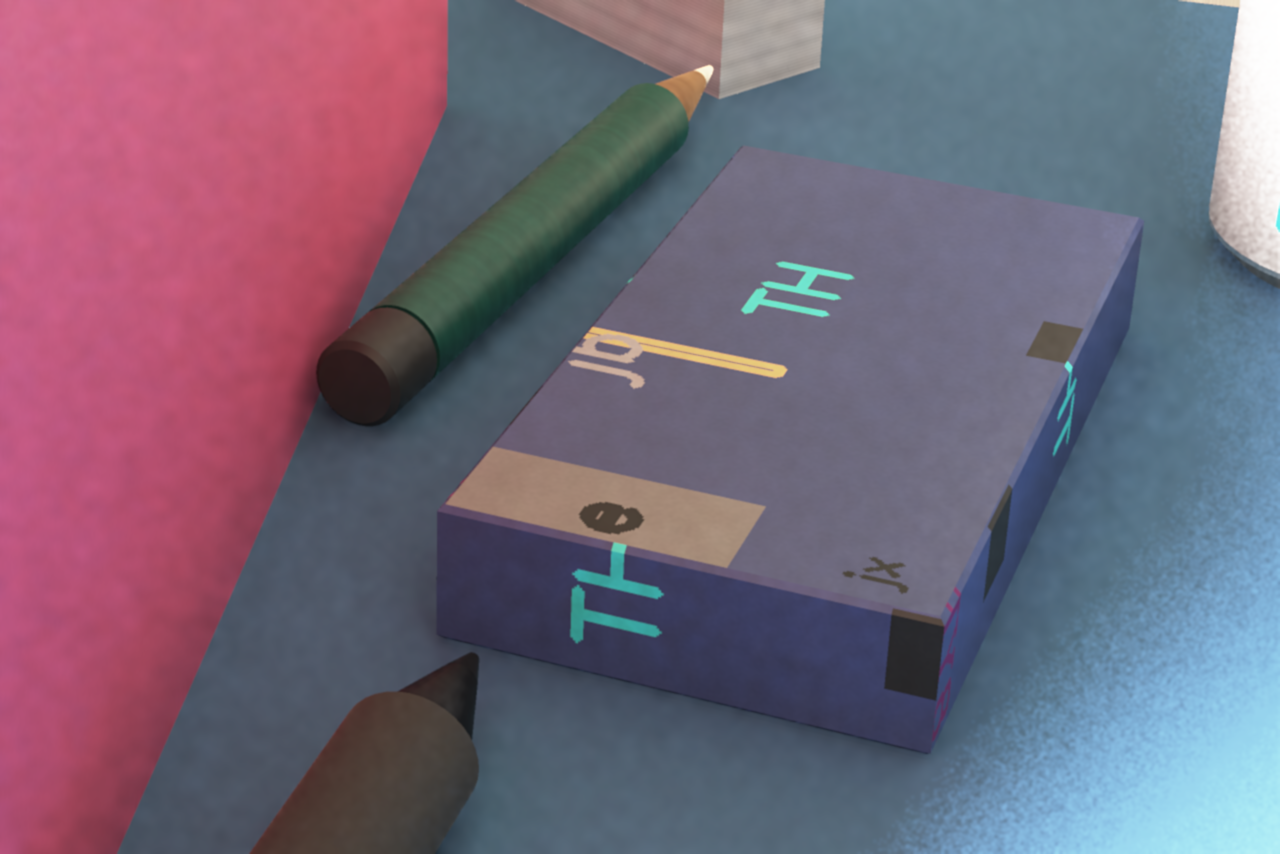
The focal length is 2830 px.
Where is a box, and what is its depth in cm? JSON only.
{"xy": [798, 447], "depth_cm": 37.7}
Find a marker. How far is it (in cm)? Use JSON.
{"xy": [504, 252], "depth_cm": 44.3}
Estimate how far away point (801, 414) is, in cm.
38.5
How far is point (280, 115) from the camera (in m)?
0.383
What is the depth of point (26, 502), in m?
0.282
